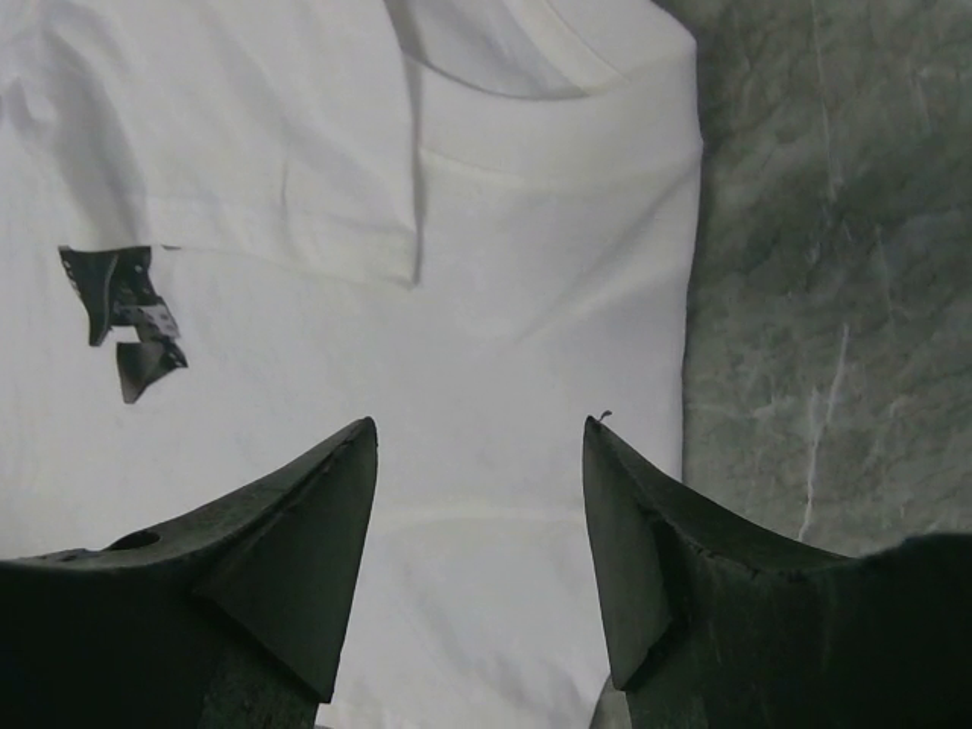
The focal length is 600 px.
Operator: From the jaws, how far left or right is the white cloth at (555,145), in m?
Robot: 0.022 meters to the right, roughly.
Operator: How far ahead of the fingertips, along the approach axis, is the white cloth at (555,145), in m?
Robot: About 0.090 meters, forward only.
